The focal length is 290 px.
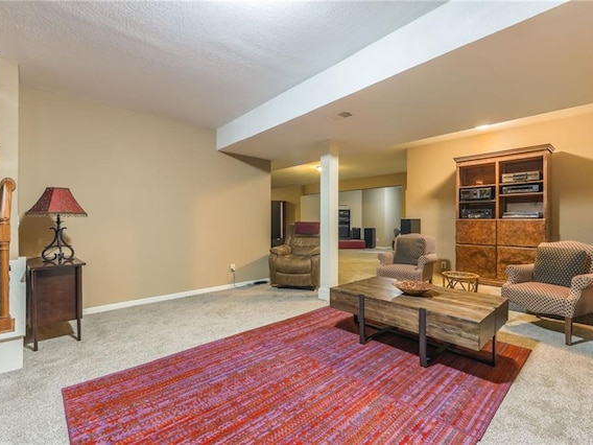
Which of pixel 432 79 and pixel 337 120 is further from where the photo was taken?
pixel 337 120

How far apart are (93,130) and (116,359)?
2709 millimetres

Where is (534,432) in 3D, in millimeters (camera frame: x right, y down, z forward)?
(1200, 1061, 1431)

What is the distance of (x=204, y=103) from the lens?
142 inches

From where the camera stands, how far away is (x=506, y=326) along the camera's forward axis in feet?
9.49

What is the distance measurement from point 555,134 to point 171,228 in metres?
5.74

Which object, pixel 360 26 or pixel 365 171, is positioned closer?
pixel 360 26

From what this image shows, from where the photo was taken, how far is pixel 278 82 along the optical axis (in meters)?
3.01

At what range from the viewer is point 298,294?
4343mm

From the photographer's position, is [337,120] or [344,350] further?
[337,120]

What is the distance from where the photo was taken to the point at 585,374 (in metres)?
1.95

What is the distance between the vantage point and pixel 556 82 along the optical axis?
2.19 meters

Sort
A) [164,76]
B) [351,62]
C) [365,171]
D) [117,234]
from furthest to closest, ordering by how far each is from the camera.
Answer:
[365,171] → [117,234] → [164,76] → [351,62]

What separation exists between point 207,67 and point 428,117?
223cm

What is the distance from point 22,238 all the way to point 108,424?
2.67 m

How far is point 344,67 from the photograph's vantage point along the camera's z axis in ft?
8.33

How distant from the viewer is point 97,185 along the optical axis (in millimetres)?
3679

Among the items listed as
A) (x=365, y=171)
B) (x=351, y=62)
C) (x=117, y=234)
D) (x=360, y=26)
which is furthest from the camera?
(x=365, y=171)

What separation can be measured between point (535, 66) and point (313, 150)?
9.96 feet

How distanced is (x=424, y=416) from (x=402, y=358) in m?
0.68

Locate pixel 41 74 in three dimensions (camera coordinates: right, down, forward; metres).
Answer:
(-2.44, -1.42, 2.96)

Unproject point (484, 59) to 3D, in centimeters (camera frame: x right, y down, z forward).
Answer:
(127, -109, 192)

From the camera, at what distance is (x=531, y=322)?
299 centimetres
